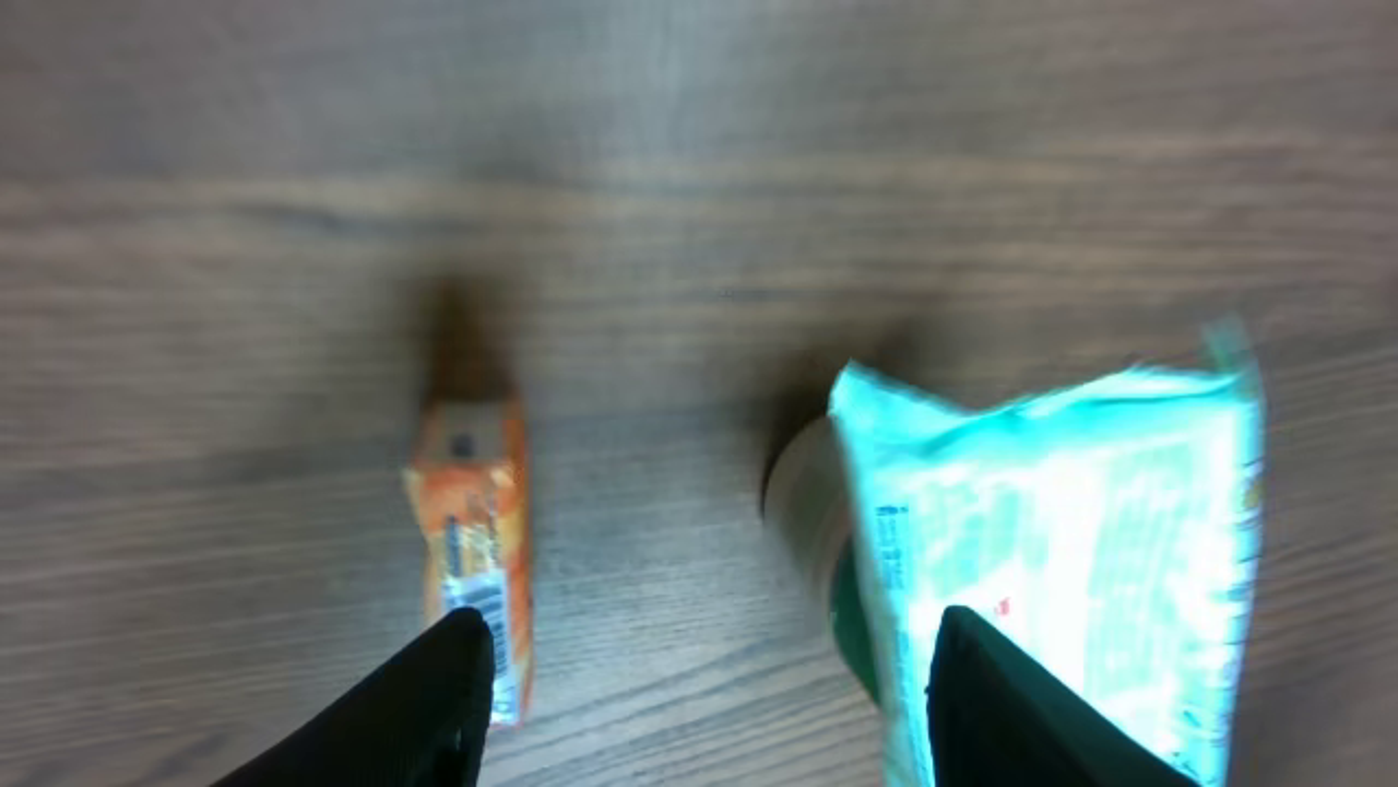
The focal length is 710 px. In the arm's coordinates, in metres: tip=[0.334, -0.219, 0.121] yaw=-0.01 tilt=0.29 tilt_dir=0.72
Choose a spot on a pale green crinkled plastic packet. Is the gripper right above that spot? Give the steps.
Pale green crinkled plastic packet: at (1056, 510)
Going straight down, the gripper lands at: (608, 397)
Offset right in the picture ~ 0.069 m
Offset up in the picture ~ 0.006 m (as if seen from straight overhead; perspective puts the point's pixel below the landing spot)
Picture right, in the arm's axes = (cos(yaw), sin(yaw)) = (cos(-0.01), sin(-0.01)) = (1.000, -0.010)
Picture up, in the arm's axes = (-sin(yaw), cos(yaw)) = (0.010, 1.000)
Move = offset right * picture right + offset up * picture up = 0.069 * (1.000, -0.010) + 0.006 * (0.010, 1.000) = (0.069, 0.005) m
New position = tip + move = (0.334, -0.219) + (0.069, 0.005) = (0.403, -0.214) m
Length of the move = sqrt(0.069**2 + 0.005**2) = 0.069 m
Lined up (within 0.02 m)? 0.069 >= 0.02, so no
